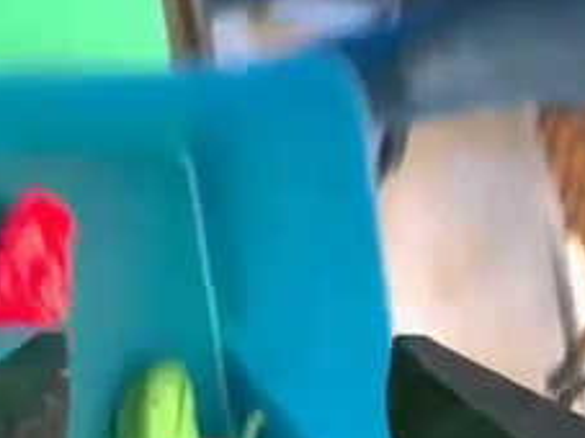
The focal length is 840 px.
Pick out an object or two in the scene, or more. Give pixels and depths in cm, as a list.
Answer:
- blue basket [153,292]: 25.6 cm

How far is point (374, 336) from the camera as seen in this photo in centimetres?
22.9

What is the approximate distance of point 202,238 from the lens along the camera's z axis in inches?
10.58

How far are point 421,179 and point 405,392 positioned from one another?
5.285 ft

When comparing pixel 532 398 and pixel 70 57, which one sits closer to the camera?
pixel 532 398

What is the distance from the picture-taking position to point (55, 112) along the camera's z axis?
198 millimetres

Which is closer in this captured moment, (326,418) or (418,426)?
(418,426)

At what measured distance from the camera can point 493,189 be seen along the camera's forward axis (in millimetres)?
1881

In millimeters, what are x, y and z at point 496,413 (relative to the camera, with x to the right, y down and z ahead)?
(18, 18, 80)

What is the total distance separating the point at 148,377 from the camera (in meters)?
0.243

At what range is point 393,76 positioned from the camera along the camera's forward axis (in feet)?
3.516

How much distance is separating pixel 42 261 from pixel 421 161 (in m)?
1.518

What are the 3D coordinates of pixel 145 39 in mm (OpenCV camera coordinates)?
(-47, -57, 260)

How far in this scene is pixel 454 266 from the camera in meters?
1.760

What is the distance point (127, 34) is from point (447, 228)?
1.531m

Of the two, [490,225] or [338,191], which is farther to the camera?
[490,225]

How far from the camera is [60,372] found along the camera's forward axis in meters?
0.093

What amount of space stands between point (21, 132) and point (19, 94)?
0.152 feet
